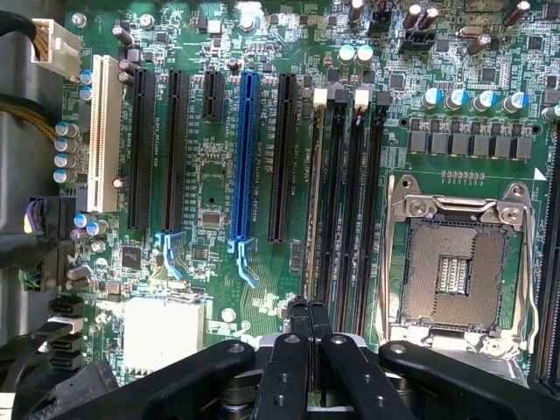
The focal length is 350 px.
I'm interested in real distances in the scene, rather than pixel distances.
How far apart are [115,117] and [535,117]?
0.226 metres

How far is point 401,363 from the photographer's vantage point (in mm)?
97

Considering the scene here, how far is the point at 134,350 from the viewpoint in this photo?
0.646 feet

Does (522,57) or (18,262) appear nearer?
(18,262)

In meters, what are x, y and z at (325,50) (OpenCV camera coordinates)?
(0.025, -0.089, 0.186)

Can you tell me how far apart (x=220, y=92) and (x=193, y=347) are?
0.144 metres

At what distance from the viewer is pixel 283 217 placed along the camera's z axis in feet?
0.608

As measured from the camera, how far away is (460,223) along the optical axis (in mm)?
180

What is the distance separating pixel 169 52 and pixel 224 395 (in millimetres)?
181

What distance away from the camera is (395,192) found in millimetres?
184

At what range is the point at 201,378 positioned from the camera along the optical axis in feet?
0.289

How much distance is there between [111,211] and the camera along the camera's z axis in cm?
19.7

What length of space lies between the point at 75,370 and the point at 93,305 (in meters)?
0.042

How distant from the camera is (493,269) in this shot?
180mm

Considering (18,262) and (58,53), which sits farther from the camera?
(58,53)

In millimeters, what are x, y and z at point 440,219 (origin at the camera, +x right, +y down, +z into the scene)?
(85, 3, 181)

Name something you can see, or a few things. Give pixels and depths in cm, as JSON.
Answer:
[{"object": "ram", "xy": [312, 201], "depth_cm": 18.7}]
